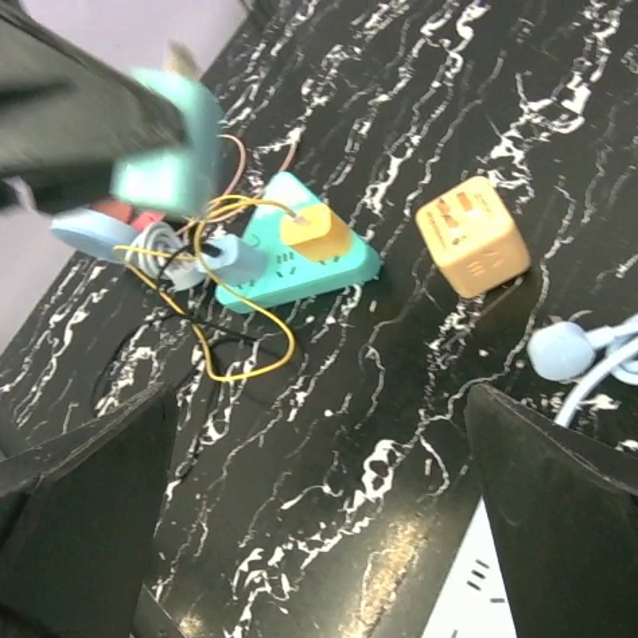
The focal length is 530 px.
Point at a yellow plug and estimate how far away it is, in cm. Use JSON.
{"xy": [478, 249], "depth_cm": 35.0}
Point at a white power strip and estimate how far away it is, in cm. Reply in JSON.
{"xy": [470, 615], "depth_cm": 28.5}
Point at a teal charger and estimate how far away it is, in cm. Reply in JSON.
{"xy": [170, 181], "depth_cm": 17.2}
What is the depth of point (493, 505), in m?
0.125
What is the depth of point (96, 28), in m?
0.686
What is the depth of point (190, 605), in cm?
39.8
